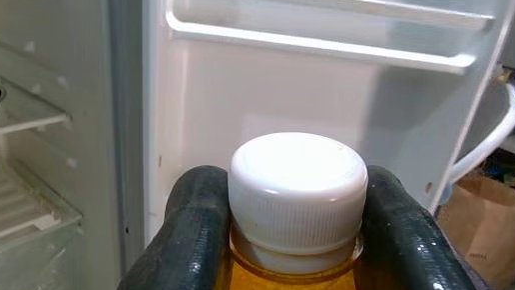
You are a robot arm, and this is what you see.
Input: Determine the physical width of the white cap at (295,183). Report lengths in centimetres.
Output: Approximately 2.6 cm
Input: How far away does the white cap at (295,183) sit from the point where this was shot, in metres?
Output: Approximately 0.073 m
